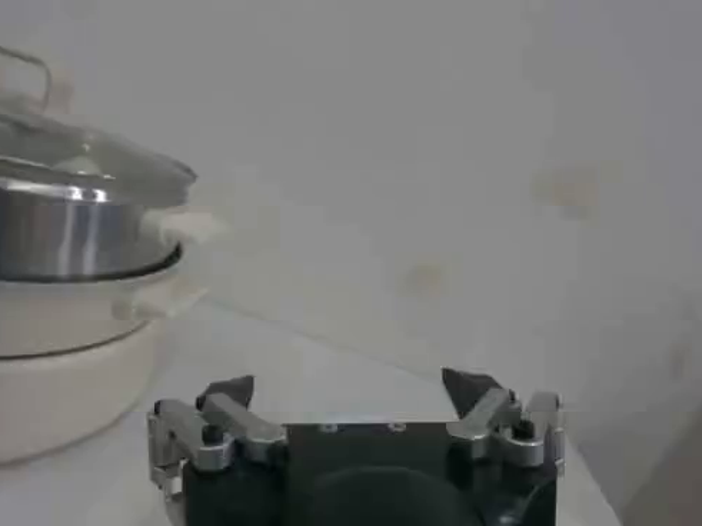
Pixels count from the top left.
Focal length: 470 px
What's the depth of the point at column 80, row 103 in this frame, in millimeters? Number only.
683
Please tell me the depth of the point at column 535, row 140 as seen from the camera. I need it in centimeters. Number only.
62.4
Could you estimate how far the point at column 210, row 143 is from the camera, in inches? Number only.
26.6
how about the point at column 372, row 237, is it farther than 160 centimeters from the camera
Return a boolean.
false
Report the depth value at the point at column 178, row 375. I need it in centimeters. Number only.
49.8
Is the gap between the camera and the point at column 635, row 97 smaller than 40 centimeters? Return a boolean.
false
